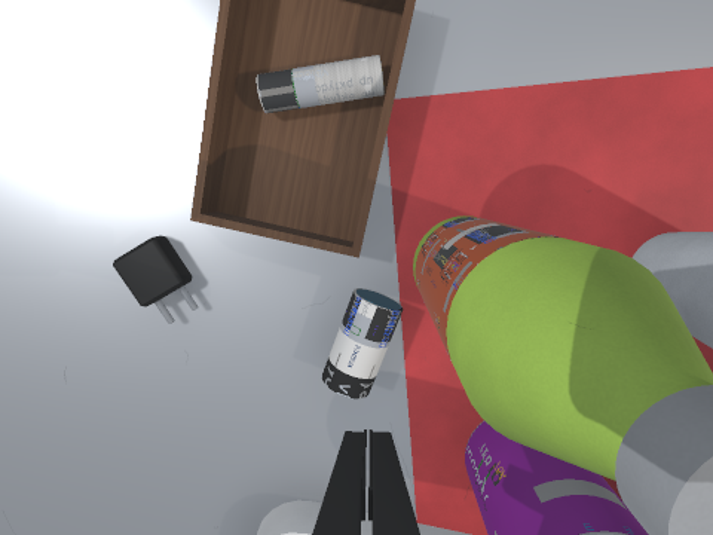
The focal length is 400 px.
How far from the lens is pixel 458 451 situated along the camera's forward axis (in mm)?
282

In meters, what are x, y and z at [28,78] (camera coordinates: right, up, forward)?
(-0.201, 0.117, 0.249)

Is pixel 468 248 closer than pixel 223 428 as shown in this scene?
Yes

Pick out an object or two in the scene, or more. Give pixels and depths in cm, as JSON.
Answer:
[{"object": "tray", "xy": [296, 146], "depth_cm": 24.6}, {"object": "bottle", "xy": [618, 384], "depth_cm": 7.7}, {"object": "plug", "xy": [155, 274], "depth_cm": 25.1}, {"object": "can", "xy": [539, 492], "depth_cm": 19.9}, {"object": "battery", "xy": [361, 344], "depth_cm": 23.6}]

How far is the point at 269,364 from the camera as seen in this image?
10.91 inches

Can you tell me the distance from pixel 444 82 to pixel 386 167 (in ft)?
0.198

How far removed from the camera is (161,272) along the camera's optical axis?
0.824 feet

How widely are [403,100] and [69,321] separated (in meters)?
0.268

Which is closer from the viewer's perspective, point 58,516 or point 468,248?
point 468,248

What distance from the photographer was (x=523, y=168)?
0.801 ft

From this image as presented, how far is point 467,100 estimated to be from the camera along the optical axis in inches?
9.38

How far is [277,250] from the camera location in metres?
0.262

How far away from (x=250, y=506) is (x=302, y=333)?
5.61 inches

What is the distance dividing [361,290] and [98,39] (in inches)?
8.65

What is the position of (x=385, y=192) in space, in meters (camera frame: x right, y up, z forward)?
(0.019, 0.048, 0.251)

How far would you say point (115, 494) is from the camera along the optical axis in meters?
0.302

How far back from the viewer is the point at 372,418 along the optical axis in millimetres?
281
